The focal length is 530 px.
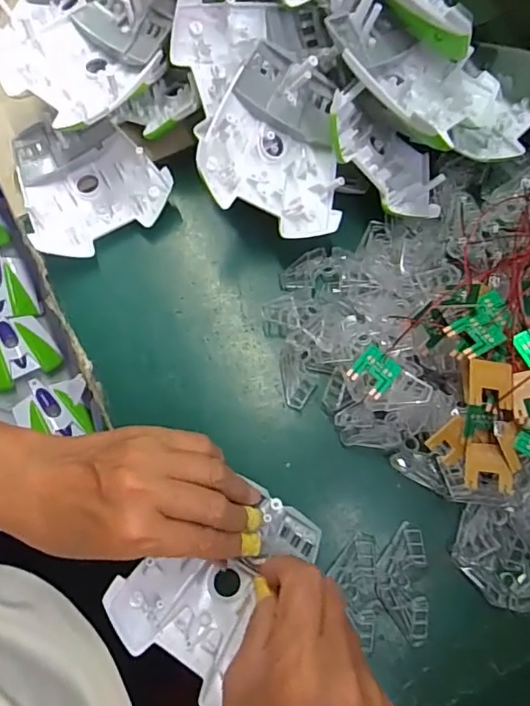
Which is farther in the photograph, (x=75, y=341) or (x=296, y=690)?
(x=75, y=341)

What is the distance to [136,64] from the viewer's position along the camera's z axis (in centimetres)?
35.8

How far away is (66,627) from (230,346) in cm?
24.6

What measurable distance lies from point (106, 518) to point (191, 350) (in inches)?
5.54

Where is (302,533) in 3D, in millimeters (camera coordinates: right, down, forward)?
(22, 109, 321)

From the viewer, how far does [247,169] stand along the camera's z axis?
346 millimetres

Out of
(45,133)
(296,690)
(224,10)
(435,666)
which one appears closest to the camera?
(296,690)

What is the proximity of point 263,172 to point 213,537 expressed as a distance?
230 millimetres

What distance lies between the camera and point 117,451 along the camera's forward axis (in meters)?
0.266

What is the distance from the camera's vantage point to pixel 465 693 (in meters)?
0.304

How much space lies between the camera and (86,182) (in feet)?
1.293

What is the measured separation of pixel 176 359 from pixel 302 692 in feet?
0.693

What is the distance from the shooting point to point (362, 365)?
32.0cm

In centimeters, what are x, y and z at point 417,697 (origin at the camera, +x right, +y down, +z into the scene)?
(8.7, 19.8, 30.3)

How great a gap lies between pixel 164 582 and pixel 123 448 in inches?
3.71

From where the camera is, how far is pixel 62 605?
406 millimetres

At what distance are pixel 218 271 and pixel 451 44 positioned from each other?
210 millimetres

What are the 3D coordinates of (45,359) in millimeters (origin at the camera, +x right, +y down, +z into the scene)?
(-287, 9, 693)

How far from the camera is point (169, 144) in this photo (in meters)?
0.403

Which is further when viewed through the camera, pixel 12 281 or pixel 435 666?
pixel 12 281

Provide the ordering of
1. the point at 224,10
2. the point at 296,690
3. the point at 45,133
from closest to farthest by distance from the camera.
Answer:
the point at 296,690 → the point at 224,10 → the point at 45,133

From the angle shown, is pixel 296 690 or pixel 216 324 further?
pixel 216 324

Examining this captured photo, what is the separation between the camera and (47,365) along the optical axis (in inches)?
27.24
